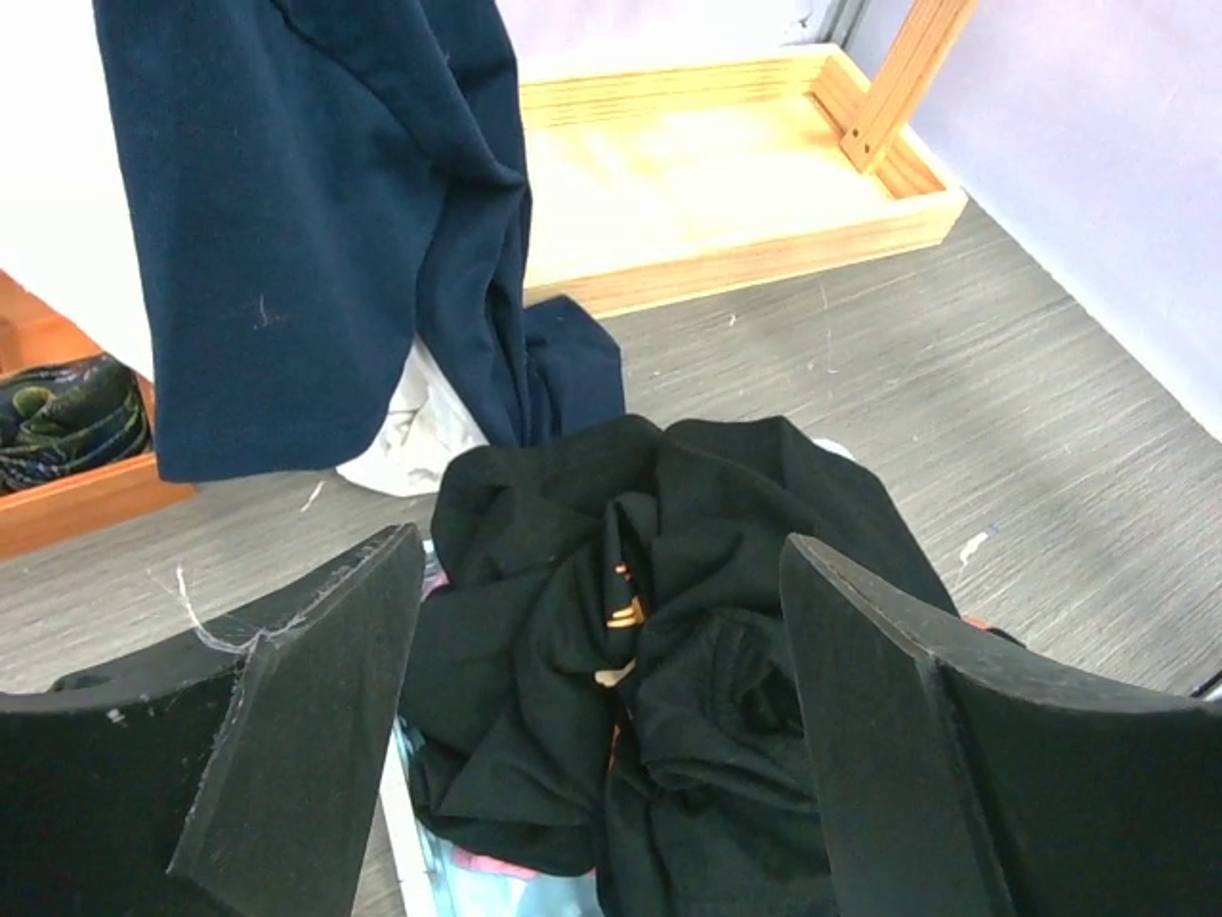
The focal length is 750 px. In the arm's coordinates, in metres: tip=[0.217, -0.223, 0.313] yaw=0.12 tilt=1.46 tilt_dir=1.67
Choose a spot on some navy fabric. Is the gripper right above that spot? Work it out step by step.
Navy fabric: pixel (325, 153)
Where the gripper would land: (529, 756)
Offset right in the picture ≈ -0.091 m
Offset up in the picture ≈ 0.160 m
Picture right, in the arm's axes = (cos(yaw), sin(yaw)) = (cos(0.12), sin(0.12)) = (0.993, 0.120)
Picture up, in the arm's axes = (-sin(yaw), cos(yaw)) = (-0.120, 0.993)
Move = offset right · picture right + offset up · picture up = -0.091 · (0.993, 0.120) + 0.160 · (-0.120, 0.993) = (-0.110, 0.148) m
Goal = tip + move = (0.217, -0.223) + (-0.110, 0.148) = (0.107, -0.075) m
Length of the move = √((-0.110)² + 0.148²) = 0.184 m
Lined up (within 0.02 m)? 0.184 ≥ 0.02, so no
